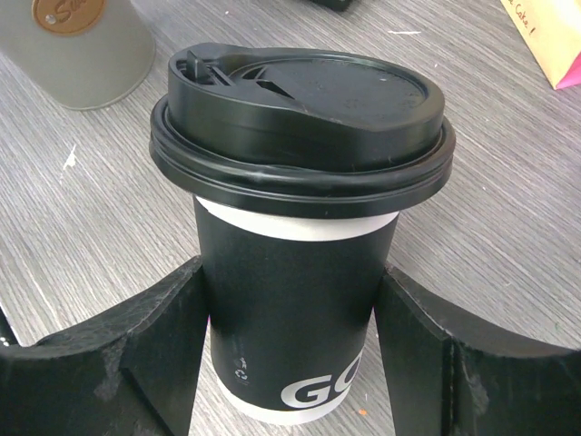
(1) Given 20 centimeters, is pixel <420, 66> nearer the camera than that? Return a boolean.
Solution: false
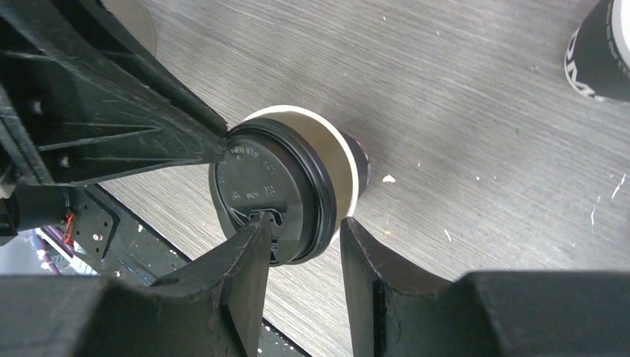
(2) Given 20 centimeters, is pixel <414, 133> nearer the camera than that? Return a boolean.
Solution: false
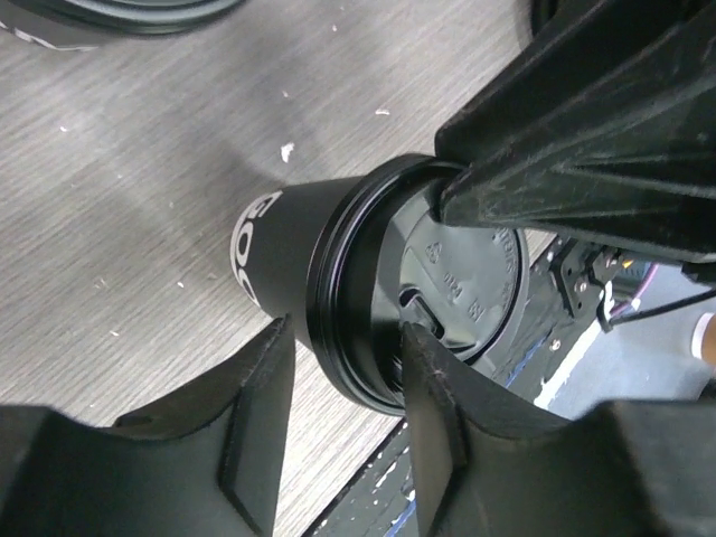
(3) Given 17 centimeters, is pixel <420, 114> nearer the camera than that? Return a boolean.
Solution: false
